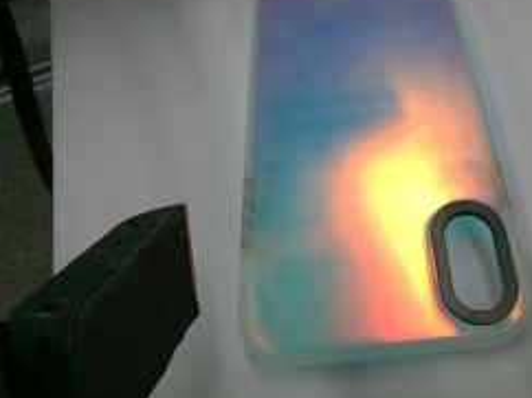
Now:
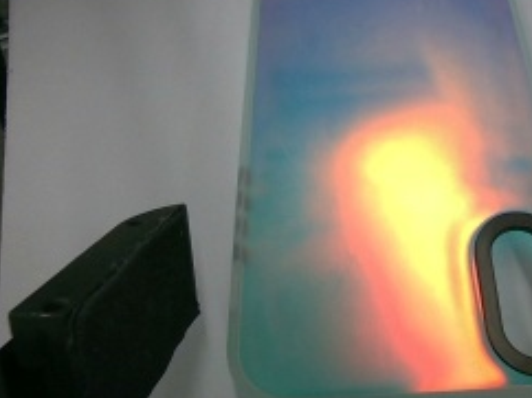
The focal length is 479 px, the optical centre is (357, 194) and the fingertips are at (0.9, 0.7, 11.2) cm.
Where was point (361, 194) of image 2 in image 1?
[342, 193]
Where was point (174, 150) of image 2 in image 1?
[190, 168]
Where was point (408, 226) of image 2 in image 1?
[380, 217]
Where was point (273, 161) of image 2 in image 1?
[271, 171]
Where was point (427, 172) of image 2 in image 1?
[394, 174]
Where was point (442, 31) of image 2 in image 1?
[407, 62]
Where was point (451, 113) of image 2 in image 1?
[414, 127]
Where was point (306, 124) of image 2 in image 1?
[298, 140]
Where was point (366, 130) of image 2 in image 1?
[346, 144]
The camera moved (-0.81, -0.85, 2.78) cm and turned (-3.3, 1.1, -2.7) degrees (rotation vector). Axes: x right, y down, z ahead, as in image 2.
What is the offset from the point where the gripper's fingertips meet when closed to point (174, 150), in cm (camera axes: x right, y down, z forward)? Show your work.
In image 1: (190, 168)
Lens distortion: small
Corrected for the turn = (190, 168) rotated by (3.3, -1.1, 2.7) degrees = (181, 132)
Shift in y = 132 - 150 = -18 px
Pixels from centre = 132 - 194 = -62 px
Depth = (focal length · move down - pixels from centre · move ahead) / shift = (479 · (-0.85) - (-62) · 2.78) / (-18) = (-407.15 - (-172.36)) / (-18) = -234.79 / (-18) = 13.0 cm
Right of the camera = (x - centre x) · depth / focal length = (174 - 357) · 13.0 / 479 = -5.0 cm
Down from the camera = (y - centre y) · depth / focal length = (150 - 194) · 13.0 / 479 = -1.2 cm
From the fingertips = (right, down, depth) - fingertips = (-5.0, -1.2, 13.0) - (0.9, 0.7, 11.2) = (-5.9, -1.9, 1.8) cm
Would closing now pinch that exact spot? no
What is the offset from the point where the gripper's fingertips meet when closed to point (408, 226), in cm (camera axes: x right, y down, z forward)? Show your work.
In image 1: (380, 217)
Lens distortion: small
Corrected for the turn = (380, 217) rotated by (3.3, -1.1, 2.7) degrees = (370, 190)
Shift in x = 370 - 408 = -38 px
Pixels from centre = 370 - 357 = 13 px
Depth = (focal length · move right - pixels from centre · move ahead) / shift = (479 · (-0.81) - 13 · 2.78) / (-38) = (-387.99 - 36.14) / (-38) = -424.13 / (-38) = 11.2 cm
Right of the camera = (x - centre x) · depth / focal length = (408 - 357) · 11.2 / 479 = 1.2 cm
Down from the camera = (y - centre y) · depth / focal length = (226 - 194) · 11.2 / 479 = 0.7 cm
From the fingertips = (right, down, depth) - fingertips = (1.2, 0.7, 11.2) - (0.9, 0.7, 11.2) = (0.3, 0.0, 0.0) cm
Would closing now pinch that exact spot? yes
